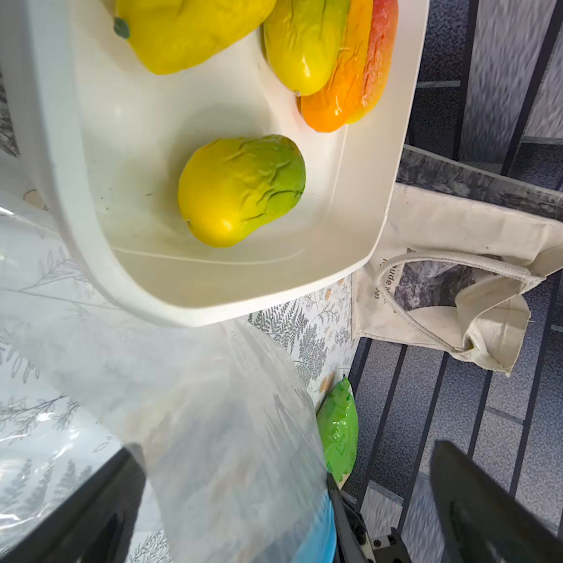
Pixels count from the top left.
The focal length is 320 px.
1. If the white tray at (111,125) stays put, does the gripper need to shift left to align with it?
Yes
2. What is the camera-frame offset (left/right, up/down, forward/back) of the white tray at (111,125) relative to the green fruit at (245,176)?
6.4 centimeters to the left, then 1.7 centimeters up, then 2.3 centimeters back
